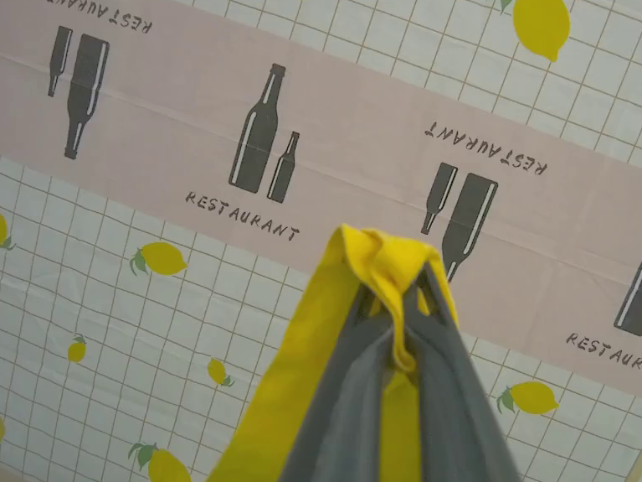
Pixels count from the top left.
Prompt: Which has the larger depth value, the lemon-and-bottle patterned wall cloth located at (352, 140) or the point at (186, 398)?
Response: The point at (186, 398)

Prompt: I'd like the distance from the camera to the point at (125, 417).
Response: About 0.715 m

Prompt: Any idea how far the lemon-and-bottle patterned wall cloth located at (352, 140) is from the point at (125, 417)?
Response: About 0.578 m

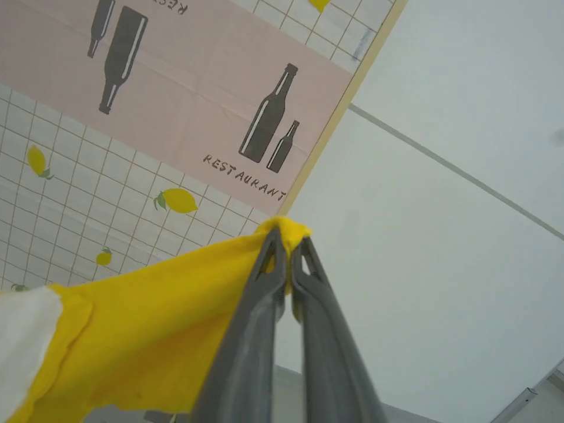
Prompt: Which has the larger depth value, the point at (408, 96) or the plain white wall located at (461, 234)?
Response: The plain white wall located at (461, 234)

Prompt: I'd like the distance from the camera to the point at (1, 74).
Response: About 0.498 m

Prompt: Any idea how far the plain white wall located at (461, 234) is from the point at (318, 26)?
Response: About 0.681 m

